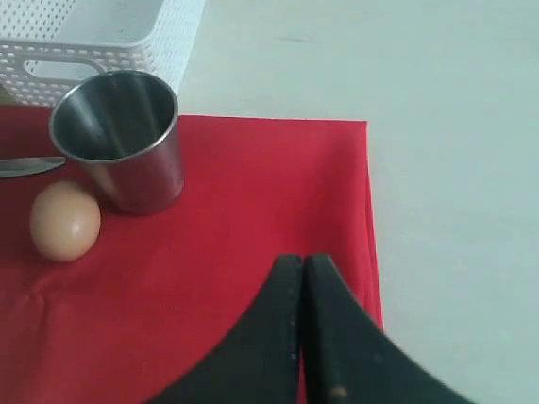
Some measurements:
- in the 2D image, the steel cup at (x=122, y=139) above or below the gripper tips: above
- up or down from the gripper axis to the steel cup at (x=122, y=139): down
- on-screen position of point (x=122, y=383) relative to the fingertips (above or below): below
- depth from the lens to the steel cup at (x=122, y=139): 35.1 cm
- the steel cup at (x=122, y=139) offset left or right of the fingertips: left: 13.0 cm
